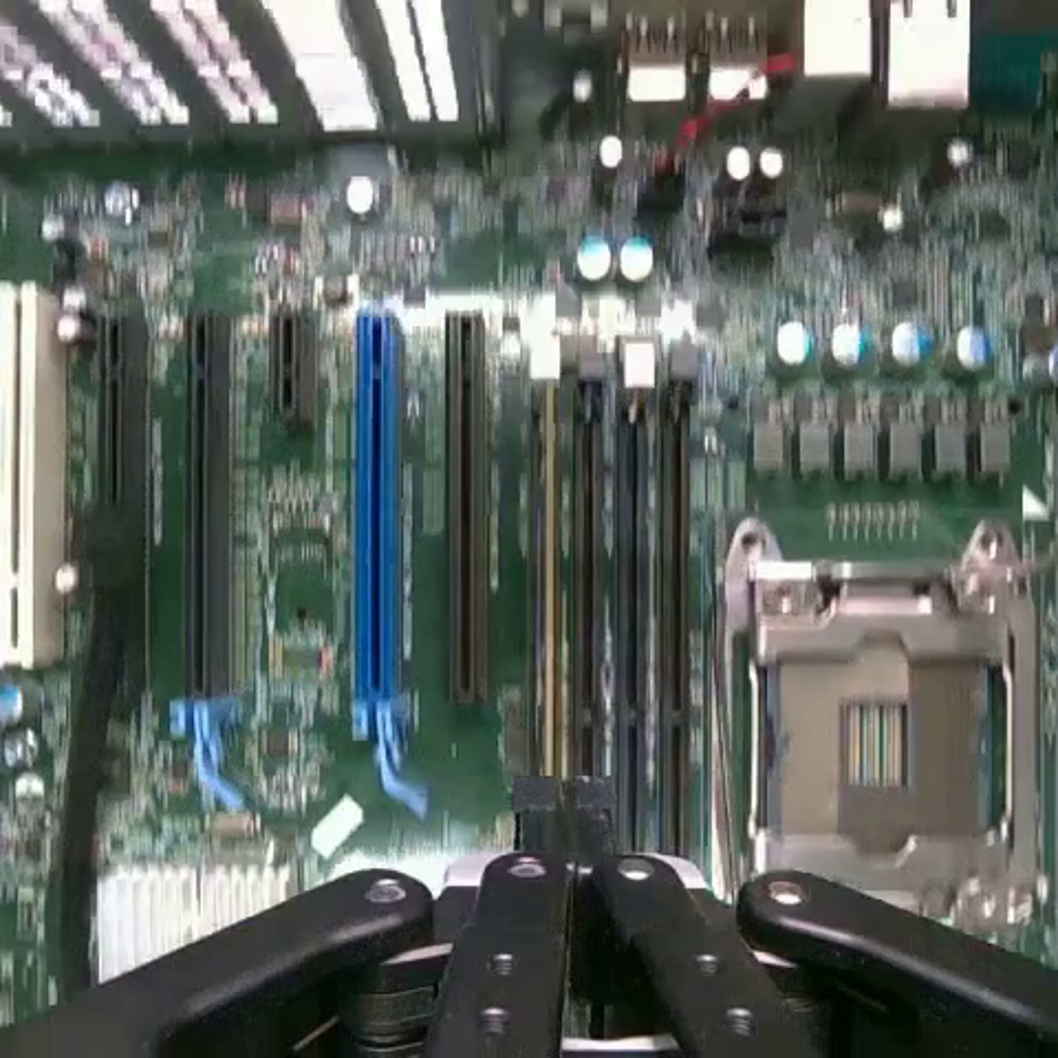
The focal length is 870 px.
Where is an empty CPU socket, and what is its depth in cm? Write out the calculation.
Location: (876, 739)
Edges: (750, 725), (1037, 725)
Size in pixels = 1037 - 750 = 287 px
Actual size ~ 6.8 cm
Depth = focal length * actual size / size in pixels = 870 * 6.8 / 287 = 20.6 cm
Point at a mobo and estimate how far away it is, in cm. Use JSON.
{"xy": [316, 554], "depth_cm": 21.0}
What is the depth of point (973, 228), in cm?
20.7
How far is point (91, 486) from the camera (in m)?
0.209
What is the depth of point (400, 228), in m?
0.210
